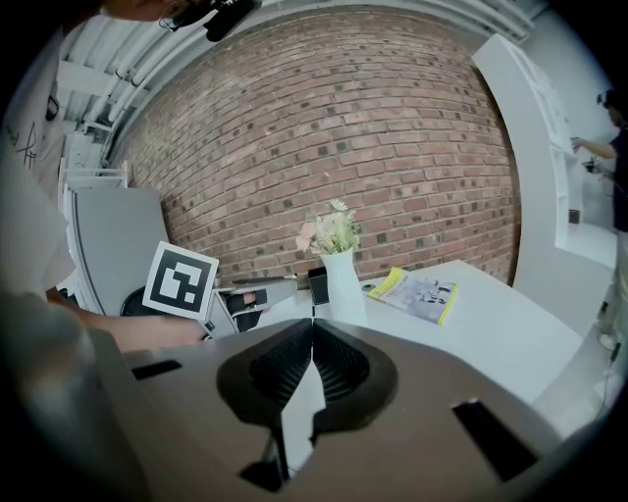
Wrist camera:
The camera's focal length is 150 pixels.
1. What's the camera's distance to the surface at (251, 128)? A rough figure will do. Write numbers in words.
five hundred thirty-five millimetres
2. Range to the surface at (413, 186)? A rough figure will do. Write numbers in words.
five hundred twenty-nine millimetres
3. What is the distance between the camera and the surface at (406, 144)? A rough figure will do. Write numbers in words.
four hundred eighty-five millimetres
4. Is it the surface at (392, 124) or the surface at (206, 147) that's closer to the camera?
the surface at (392, 124)
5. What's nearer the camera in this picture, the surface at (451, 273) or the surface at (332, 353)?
the surface at (332, 353)
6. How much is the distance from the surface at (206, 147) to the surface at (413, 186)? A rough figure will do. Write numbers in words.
one thousand seventeen millimetres
